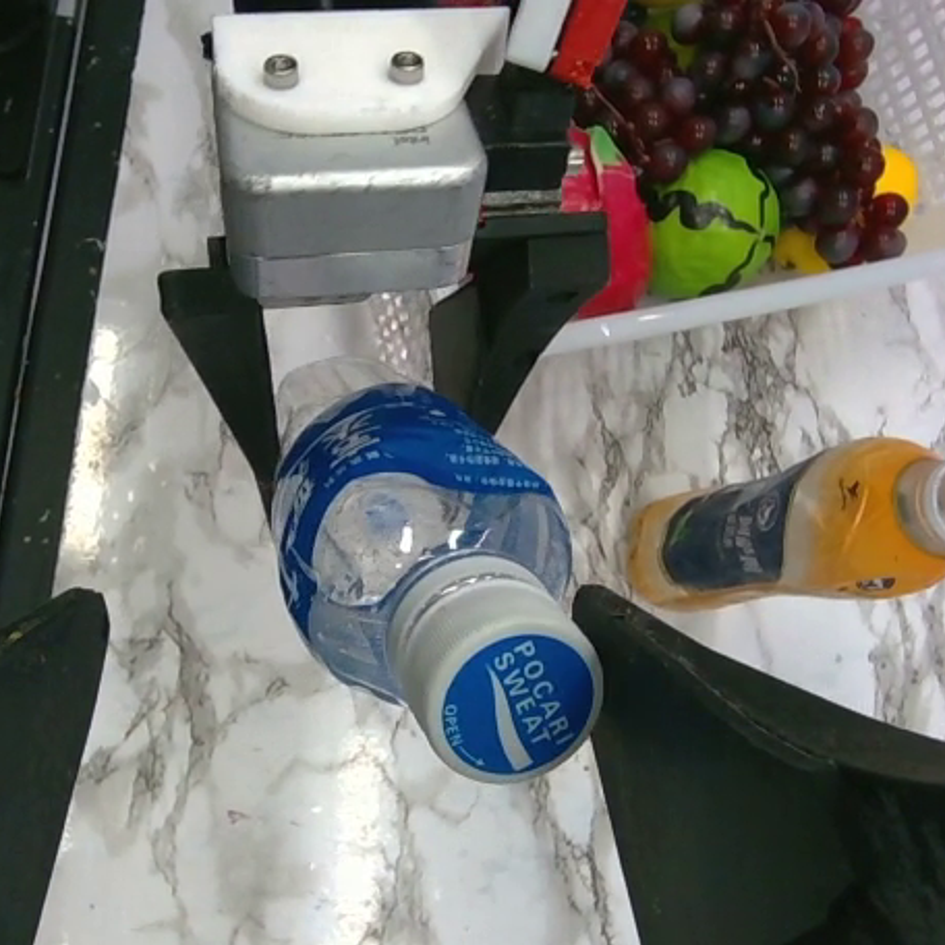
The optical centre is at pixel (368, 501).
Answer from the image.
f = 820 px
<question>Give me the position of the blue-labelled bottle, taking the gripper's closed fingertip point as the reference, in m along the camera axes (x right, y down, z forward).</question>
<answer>(0.016, -0.012, 0.007)</answer>
